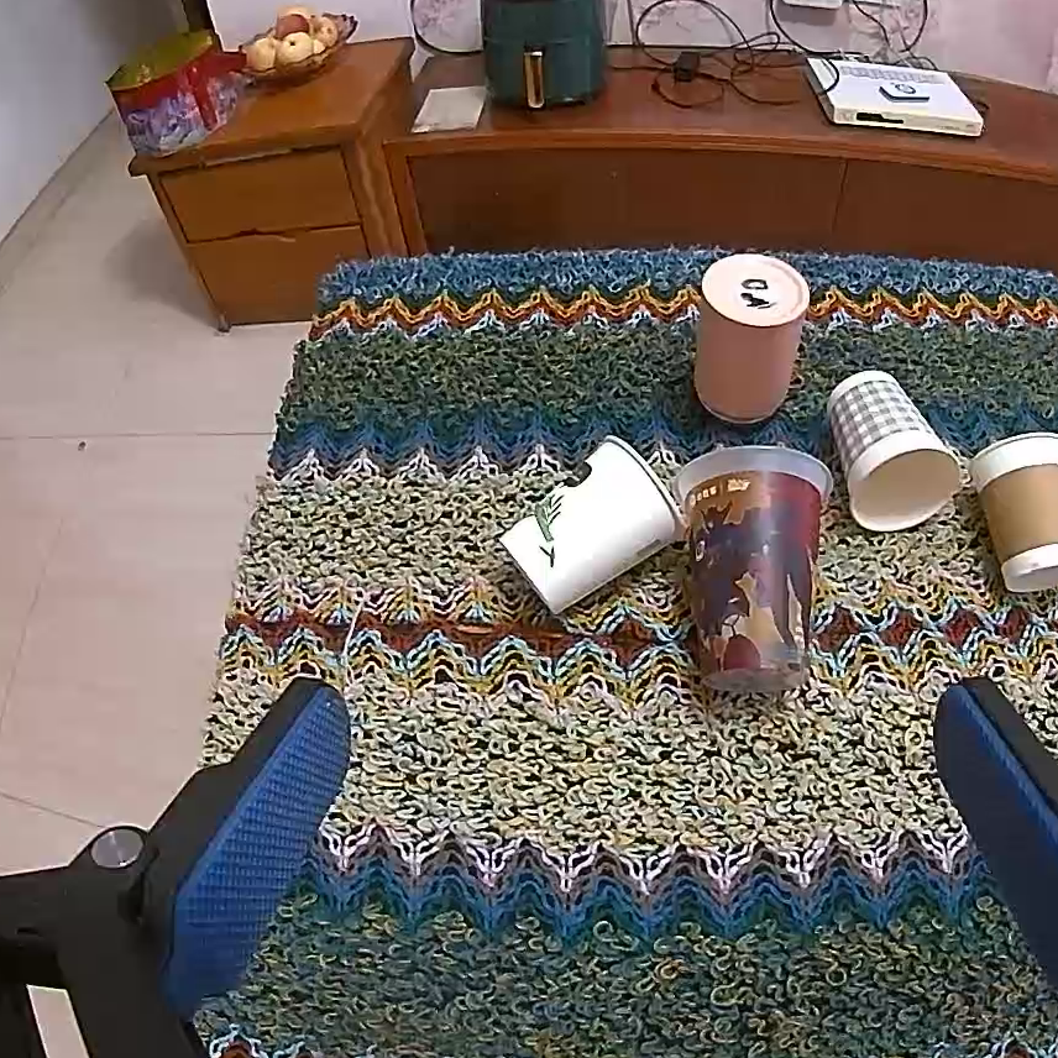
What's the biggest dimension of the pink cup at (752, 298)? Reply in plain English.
around 110 millimeters
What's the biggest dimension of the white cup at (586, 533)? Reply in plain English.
around 88 millimeters
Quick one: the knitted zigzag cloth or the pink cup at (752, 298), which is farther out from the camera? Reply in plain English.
The pink cup is further away.
